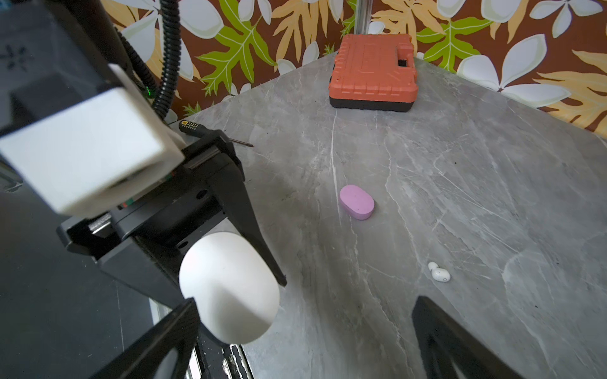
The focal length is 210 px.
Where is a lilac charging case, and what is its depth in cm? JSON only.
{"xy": [357, 201], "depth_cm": 33.9}
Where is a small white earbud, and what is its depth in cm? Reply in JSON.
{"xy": [441, 275], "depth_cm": 28.1}
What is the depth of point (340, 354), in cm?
25.4
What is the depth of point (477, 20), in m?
0.507
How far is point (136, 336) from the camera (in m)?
0.279
